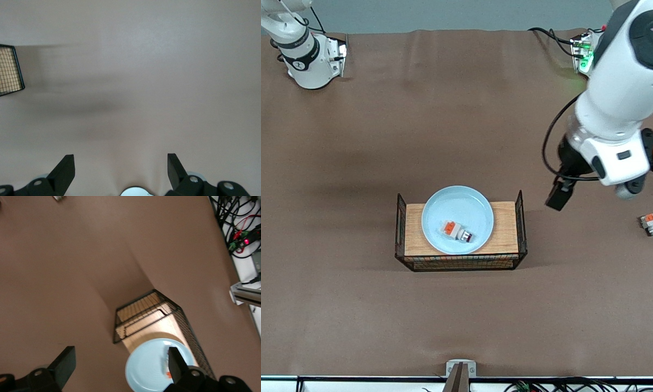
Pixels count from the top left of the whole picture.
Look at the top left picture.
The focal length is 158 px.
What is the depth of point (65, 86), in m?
0.609
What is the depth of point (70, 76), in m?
0.600
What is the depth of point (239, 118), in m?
0.661
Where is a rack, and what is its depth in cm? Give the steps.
Pixel: (8, 69)
Opposite edges: (12, 45), (12, 92)
Apparent size = 92 − 45 = 47 px
Physical size ≈ 17.0 cm
Depth = focal length × physical size ÷ apparent size = 158 × 17.0 ÷ 47 = 57.1 cm
